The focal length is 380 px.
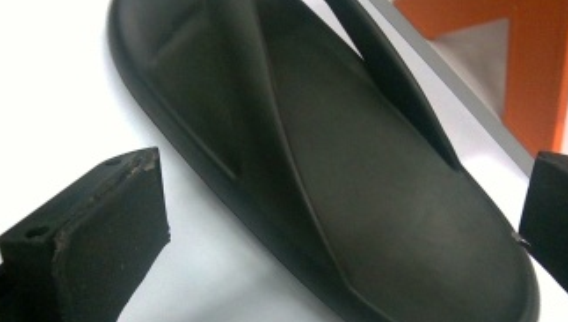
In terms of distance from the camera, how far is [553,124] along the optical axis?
18.7 centimetres

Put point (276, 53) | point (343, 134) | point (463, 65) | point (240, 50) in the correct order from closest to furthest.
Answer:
1. point (240, 50)
2. point (343, 134)
3. point (276, 53)
4. point (463, 65)

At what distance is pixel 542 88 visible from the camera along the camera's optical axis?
18.3 centimetres

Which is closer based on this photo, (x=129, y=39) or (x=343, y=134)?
(x=343, y=134)

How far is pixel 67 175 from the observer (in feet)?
0.629

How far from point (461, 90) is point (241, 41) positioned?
0.145m

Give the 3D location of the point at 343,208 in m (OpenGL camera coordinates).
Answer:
(0.027, -0.021, -0.169)

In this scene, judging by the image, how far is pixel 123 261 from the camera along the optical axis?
79 mm

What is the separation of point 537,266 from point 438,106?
103 mm

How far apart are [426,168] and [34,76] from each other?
0.704 ft

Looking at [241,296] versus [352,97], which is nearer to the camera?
[241,296]

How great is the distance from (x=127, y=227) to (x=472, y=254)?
5.66 inches

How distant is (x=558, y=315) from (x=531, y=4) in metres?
0.148

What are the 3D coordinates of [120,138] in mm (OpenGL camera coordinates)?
(-84, 12, -203)

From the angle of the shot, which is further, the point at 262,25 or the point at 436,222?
the point at 262,25

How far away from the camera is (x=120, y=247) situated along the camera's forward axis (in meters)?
0.078

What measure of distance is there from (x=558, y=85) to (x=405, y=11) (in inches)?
4.15

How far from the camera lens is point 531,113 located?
7.61 inches

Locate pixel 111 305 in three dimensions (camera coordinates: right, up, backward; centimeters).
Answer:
(-3.3, -2.8, -7.5)

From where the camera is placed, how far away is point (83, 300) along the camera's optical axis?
67 mm

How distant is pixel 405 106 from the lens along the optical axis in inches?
7.50

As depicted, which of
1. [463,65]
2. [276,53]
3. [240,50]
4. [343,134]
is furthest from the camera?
[463,65]

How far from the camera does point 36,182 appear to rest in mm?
189
